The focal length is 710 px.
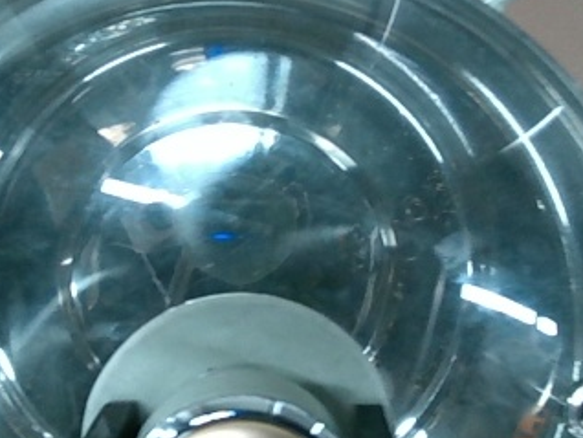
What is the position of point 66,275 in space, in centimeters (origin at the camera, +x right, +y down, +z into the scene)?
(-6.2, 1.6, 19.7)

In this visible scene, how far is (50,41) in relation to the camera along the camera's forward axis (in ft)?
0.583

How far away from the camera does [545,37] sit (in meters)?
0.317

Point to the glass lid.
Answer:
(208, 186)

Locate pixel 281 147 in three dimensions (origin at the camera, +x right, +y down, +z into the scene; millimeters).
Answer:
(-3, -20, 194)

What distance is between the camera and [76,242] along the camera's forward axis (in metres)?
0.196

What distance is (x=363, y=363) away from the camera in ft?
0.531

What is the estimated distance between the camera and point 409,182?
0.648 feet

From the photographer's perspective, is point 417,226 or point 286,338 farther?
point 417,226

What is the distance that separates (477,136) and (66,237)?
0.377ft

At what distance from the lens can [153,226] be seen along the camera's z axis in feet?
0.636

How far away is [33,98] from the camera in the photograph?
0.184 metres

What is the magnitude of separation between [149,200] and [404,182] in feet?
0.230

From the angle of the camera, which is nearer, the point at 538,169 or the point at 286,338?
the point at 286,338

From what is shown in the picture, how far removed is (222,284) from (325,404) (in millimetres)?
59

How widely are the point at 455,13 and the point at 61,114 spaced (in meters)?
0.106

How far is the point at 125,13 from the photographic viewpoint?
0.582ft
